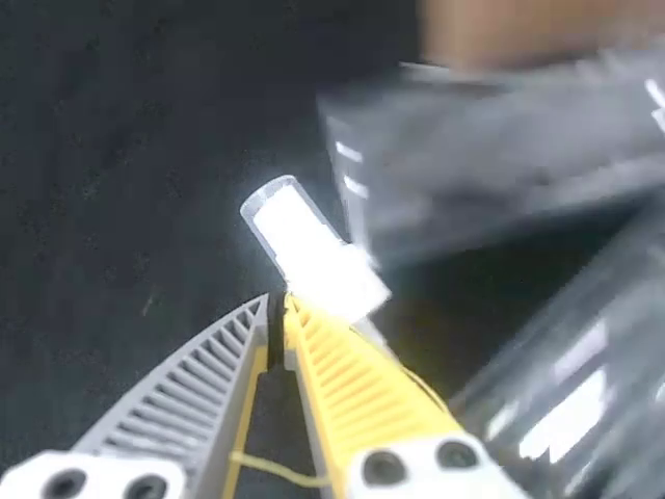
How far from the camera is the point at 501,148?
137 millimetres

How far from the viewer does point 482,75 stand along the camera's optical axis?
0.139 m

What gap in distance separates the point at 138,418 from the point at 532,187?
0.380ft

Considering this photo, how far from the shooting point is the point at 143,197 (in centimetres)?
14.8

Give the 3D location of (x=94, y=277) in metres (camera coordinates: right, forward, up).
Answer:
(-0.071, 0.149, -0.010)

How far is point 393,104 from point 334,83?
0.019 metres

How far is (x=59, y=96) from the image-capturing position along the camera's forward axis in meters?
0.154

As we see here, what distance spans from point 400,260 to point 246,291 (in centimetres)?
4.7

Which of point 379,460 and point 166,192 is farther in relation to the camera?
point 166,192

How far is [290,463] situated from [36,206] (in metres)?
0.113

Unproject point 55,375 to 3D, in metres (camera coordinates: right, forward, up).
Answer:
(-0.083, 0.148, -0.041)

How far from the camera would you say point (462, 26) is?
0.139 meters

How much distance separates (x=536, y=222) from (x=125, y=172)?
125 millimetres

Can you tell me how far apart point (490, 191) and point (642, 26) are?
0.064 m

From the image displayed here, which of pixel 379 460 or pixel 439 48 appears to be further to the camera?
pixel 439 48

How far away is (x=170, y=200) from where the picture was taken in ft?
0.482

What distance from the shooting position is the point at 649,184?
5.19 inches

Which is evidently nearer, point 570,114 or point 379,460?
point 379,460

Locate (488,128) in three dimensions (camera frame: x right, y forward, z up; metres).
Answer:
(0.049, 0.138, 0.033)

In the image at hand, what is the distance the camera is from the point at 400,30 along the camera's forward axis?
0.141 m

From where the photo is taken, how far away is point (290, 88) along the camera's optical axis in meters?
0.145
